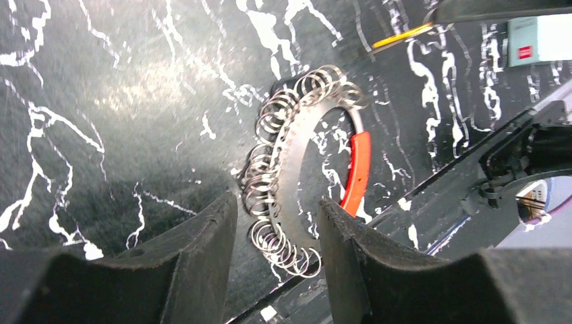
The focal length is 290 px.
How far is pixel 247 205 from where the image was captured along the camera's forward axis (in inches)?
8.27

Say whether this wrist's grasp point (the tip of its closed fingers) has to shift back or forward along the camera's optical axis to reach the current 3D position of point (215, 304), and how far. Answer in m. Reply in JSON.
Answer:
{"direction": "back", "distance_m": 0.049}

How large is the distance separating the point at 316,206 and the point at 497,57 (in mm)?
298

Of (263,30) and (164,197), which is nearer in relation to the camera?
(164,197)

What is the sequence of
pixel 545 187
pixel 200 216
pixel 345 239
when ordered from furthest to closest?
1. pixel 545 187
2. pixel 200 216
3. pixel 345 239

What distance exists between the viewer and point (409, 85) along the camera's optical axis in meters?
0.278

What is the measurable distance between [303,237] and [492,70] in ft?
1.004

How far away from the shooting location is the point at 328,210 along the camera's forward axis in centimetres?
11.7

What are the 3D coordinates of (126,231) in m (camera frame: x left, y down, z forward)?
(0.094, 0.040, 0.176)

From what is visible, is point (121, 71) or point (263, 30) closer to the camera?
point (121, 71)

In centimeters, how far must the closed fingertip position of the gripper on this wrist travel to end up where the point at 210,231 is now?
5.9

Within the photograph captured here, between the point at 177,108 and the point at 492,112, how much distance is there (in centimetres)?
35.6

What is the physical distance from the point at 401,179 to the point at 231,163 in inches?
6.67

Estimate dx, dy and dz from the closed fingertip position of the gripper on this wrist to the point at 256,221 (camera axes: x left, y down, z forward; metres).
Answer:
(0.015, 0.024, 0.064)

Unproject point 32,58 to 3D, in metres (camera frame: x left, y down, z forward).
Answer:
(0.131, -0.056, 0.153)

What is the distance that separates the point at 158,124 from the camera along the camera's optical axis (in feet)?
0.595

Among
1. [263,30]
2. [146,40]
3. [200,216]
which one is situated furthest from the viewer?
[263,30]

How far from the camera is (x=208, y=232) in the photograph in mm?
92

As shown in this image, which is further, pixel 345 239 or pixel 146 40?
pixel 146 40

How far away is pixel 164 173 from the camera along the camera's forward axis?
0.184 m

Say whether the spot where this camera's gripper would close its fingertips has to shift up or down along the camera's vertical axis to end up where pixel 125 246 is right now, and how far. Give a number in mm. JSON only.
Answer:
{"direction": "down", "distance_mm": 32}

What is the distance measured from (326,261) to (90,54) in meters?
0.169

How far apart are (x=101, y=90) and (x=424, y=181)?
286 mm

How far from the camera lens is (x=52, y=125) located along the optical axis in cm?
15.8

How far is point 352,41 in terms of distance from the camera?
0.805ft

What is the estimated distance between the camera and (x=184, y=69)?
0.187 m

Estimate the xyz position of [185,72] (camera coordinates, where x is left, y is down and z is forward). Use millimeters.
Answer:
(61, -59, 187)
